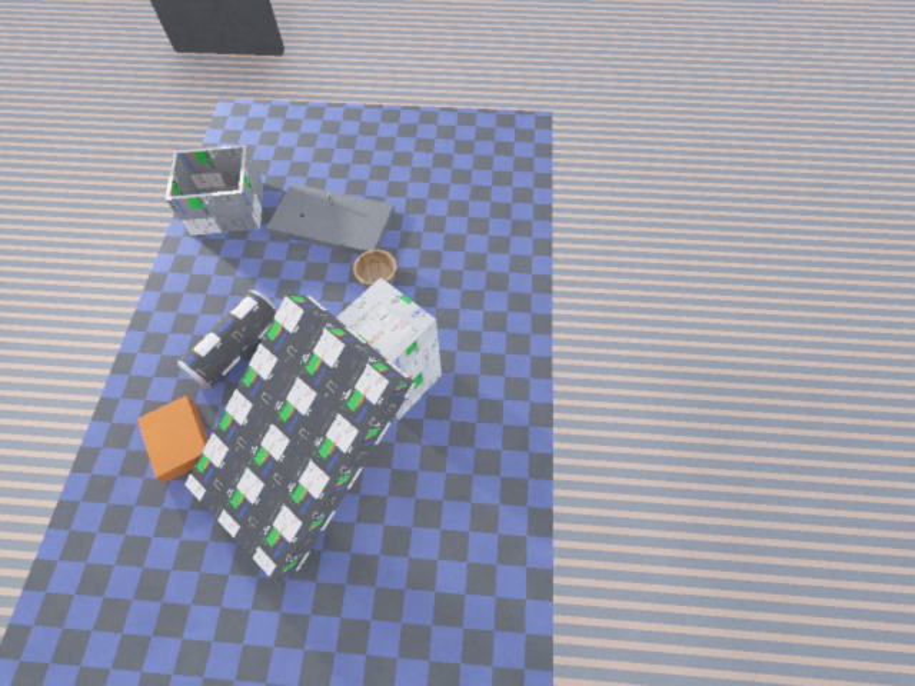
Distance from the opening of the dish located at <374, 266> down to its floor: 1.9cm
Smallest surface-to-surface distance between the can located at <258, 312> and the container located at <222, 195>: 13.8cm
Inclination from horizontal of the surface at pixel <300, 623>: 0°
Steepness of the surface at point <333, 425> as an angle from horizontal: 36°
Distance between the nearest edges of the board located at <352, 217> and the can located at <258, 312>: 11.9cm
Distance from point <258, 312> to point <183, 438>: 17.7cm
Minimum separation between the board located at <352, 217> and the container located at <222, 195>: 1.8cm
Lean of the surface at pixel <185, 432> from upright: 90°
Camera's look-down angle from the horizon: 62°
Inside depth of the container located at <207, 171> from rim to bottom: 7.4cm
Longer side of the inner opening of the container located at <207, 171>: 9.6cm
